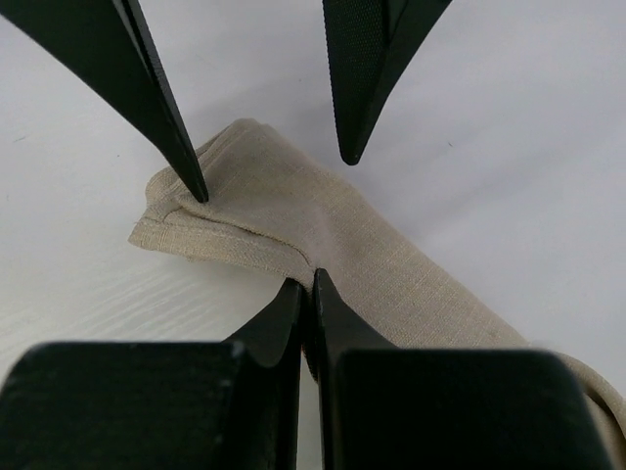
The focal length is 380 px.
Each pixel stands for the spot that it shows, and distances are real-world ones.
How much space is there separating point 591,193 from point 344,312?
0.213 meters

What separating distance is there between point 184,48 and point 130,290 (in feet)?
0.497

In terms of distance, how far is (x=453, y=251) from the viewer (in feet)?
0.670

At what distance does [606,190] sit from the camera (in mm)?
235

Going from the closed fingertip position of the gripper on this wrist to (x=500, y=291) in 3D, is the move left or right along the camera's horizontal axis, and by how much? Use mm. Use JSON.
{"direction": "right", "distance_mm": 100}

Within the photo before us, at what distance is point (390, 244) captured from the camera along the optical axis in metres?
0.190

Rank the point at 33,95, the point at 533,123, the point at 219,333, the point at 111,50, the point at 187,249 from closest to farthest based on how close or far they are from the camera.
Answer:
the point at 111,50, the point at 187,249, the point at 219,333, the point at 33,95, the point at 533,123

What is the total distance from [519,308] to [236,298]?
144 millimetres

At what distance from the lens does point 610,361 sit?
19.2cm

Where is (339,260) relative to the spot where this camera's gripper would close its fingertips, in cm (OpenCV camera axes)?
(1.5, -0.6, 2.9)

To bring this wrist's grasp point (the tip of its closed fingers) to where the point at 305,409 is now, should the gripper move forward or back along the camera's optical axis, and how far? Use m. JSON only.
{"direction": "back", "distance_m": 0.050}

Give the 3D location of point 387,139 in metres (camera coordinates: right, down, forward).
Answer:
(0.043, -0.056, 0.227)

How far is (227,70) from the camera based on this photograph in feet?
0.757

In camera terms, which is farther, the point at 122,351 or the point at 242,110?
the point at 242,110

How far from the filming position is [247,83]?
0.229m

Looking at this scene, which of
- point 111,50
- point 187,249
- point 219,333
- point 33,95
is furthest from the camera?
point 33,95

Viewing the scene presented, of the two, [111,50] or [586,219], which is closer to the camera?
[111,50]

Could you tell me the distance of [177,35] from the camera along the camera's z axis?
0.236 metres

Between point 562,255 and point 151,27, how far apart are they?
280 mm

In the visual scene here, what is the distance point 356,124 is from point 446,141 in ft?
0.368

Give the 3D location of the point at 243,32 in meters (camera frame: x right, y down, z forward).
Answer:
(-0.046, -0.130, 0.245)

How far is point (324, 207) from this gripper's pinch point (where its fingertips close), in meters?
0.049

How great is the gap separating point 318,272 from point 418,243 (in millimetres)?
82

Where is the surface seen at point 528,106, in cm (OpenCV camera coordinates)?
(14.3, -8.6, 25.3)

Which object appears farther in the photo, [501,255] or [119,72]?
[501,255]

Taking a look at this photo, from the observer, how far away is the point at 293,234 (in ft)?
0.507

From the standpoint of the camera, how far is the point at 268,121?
0.723ft
